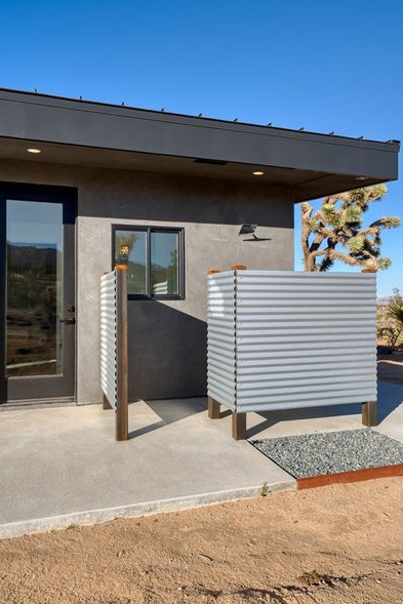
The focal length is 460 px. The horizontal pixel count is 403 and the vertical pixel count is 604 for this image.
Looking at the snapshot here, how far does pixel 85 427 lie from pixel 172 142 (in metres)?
3.01

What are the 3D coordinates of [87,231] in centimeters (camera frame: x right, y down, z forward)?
(-136, -85, 547)

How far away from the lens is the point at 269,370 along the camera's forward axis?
420 cm

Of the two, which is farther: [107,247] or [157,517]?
[107,247]

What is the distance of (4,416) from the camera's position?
4.89m

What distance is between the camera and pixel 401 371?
8.85 meters

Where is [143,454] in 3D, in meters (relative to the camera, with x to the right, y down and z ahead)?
(-0.47, 1.23, 3.72)

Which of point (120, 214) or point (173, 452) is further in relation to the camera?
point (120, 214)

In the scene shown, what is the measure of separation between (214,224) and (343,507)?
389 cm

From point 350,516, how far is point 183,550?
1142mm

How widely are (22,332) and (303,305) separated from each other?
3.19 metres

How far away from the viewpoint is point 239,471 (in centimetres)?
343

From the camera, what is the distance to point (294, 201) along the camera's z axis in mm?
6640

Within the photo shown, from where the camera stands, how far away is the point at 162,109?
15.3ft

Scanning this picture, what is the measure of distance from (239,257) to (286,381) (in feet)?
7.72

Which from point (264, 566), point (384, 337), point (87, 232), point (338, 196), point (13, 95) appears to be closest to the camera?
point (264, 566)

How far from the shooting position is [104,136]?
14.7ft

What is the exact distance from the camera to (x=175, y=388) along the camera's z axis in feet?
19.3

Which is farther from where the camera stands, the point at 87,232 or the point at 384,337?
the point at 384,337

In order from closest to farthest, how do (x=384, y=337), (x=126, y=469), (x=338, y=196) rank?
(x=126, y=469)
(x=384, y=337)
(x=338, y=196)

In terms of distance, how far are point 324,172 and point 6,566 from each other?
191 inches

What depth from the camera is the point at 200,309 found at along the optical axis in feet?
19.7

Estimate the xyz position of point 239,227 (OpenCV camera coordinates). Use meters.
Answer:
(0.51, -1.00, 6.17)
